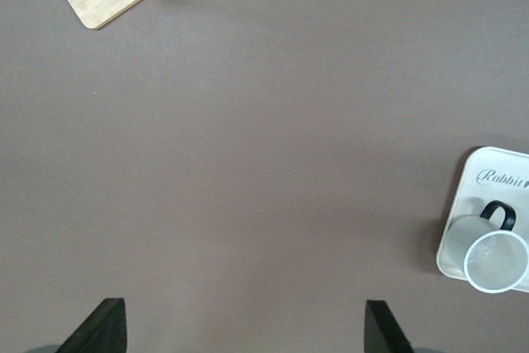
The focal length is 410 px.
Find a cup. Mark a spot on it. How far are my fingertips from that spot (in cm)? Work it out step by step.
Where the fingertips would meet: at (244, 322), depth ≈ 16.4 cm
Cup: at (491, 254), depth ≈ 64.4 cm
Ahead = object depth - fingertip depth = 64.4 - 16.4 = 48.0 cm
Right of the fingertips ≈ 36.4 cm
Down from the fingertips ≈ 7.4 cm
Total distance = sqrt(ahead^2 + right^2 + down^2) = sqrt(48.0^2 + 36.4^2 + 7.4^2) = 60.7 cm
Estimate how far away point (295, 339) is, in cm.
69.7
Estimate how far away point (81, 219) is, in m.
0.66
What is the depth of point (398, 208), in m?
0.65
